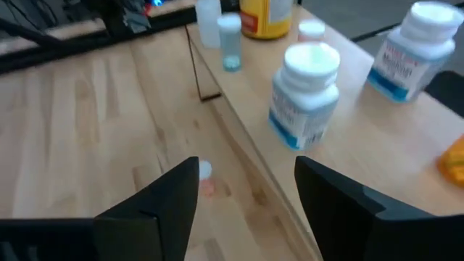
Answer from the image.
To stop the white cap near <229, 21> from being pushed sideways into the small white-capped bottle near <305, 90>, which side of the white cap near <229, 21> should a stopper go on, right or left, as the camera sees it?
right
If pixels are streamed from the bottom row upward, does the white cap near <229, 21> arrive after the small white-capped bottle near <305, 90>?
yes
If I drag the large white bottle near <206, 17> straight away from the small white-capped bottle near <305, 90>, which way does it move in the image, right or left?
left
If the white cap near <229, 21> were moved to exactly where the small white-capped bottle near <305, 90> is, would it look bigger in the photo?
yes
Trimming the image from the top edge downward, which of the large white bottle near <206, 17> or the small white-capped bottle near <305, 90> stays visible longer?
the small white-capped bottle
